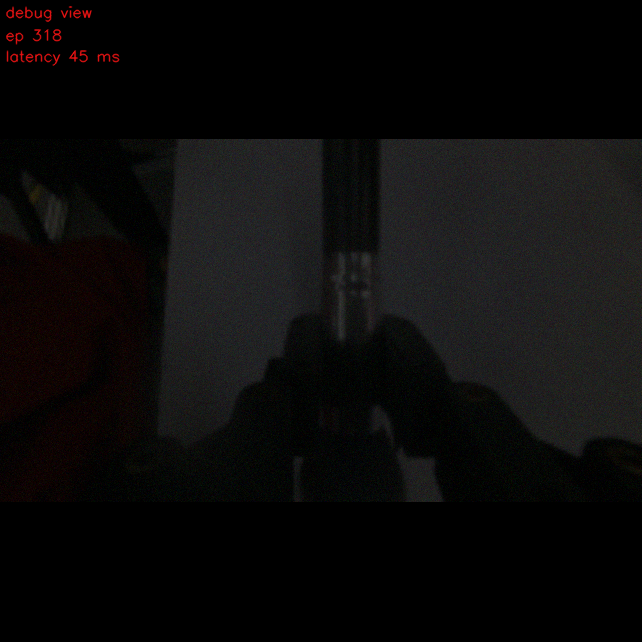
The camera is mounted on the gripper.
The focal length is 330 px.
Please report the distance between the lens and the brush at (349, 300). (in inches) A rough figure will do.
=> About 3 inches
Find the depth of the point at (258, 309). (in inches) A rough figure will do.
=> About 7 inches
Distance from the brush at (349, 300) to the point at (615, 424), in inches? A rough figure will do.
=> About 6 inches
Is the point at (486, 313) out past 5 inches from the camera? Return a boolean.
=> True
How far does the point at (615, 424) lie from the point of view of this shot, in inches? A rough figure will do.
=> About 6 inches
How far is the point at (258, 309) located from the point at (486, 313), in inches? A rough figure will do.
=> About 5 inches
